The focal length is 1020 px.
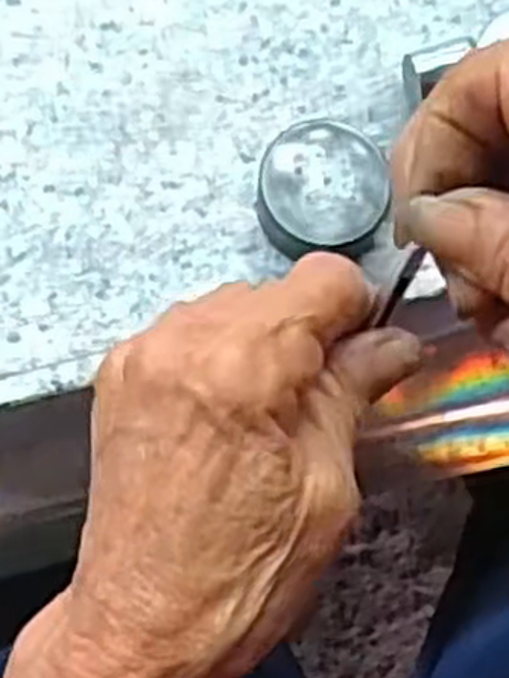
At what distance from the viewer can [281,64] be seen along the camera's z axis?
332 millimetres

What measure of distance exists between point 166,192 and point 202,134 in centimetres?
2.2

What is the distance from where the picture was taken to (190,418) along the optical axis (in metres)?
0.214

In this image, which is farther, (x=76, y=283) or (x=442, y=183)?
(x=76, y=283)

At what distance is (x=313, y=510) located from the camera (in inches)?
8.60

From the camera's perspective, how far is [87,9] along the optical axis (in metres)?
0.333

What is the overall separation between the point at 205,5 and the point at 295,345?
15.6 cm

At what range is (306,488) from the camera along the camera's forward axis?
220 millimetres

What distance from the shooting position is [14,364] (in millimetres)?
307

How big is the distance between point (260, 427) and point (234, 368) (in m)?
0.013

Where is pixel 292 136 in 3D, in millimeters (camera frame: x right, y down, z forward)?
(11, -58, 304)

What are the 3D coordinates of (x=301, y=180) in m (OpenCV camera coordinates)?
(0.014, -0.045, 0.300)

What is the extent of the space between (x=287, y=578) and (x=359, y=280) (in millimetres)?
70

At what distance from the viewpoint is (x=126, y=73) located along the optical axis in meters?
0.329

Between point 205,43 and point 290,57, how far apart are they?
2.6cm

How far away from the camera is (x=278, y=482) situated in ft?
0.700

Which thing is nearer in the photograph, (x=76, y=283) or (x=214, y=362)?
(x=214, y=362)

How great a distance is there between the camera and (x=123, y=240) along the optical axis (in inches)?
12.45

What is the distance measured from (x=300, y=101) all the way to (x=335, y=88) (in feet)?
0.039

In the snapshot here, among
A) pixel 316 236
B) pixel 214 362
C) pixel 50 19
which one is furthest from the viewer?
pixel 50 19

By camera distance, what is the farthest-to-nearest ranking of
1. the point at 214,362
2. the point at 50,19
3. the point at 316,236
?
the point at 50,19 > the point at 316,236 > the point at 214,362

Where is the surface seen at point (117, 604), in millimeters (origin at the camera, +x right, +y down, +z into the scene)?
(-30, 57, 220)

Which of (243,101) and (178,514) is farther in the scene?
(243,101)
